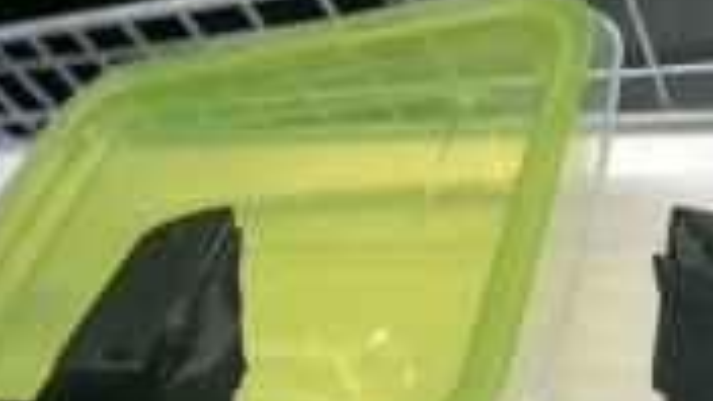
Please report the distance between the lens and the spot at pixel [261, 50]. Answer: ~22.0 cm
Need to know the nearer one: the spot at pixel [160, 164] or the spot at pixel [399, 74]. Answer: The spot at pixel [399, 74]
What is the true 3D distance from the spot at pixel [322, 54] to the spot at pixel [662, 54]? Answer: ~147.1 cm
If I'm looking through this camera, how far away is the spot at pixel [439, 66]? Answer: ~19.8 cm
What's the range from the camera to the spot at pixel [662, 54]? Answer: ~155.6 cm
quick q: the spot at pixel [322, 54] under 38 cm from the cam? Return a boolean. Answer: True
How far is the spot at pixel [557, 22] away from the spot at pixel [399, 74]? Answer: ~4.4 cm
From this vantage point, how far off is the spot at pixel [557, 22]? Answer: ~17.2 cm
